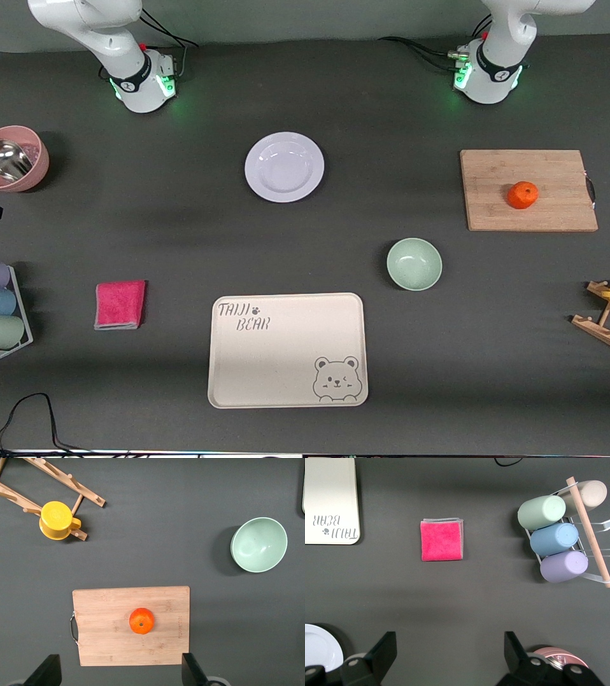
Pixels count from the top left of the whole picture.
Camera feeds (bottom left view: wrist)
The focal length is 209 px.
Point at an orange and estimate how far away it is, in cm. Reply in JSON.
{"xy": [141, 621], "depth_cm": 53.8}
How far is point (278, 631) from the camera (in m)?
0.606
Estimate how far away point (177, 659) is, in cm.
62.2
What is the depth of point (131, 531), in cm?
56.4
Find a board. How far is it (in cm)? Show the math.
Pixel: (101, 619)
Edges: (78, 627), (189, 625)
Size in the image = sqrt((189 - 78)^2 + (627 - 625)^2) = 111 px
Actual size: about 32.6 cm
Distance from the camera = focal length * actual size / size in the image = 209 * 32.6 / 111 = 61.4 cm
